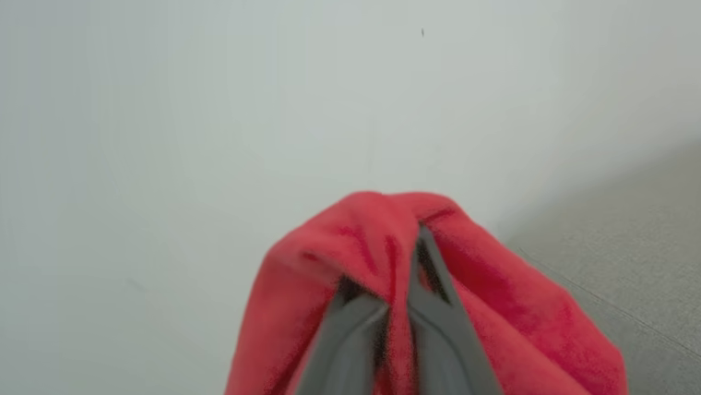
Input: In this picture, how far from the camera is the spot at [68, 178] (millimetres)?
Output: 463 millimetres
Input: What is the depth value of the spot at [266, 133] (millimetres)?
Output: 540 millimetres
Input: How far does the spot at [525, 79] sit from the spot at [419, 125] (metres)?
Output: 0.209 metres
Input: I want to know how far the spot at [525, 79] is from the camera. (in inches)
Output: 27.5 inches
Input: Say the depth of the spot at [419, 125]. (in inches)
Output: 25.0 inches
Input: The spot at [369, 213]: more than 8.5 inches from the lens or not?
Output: no
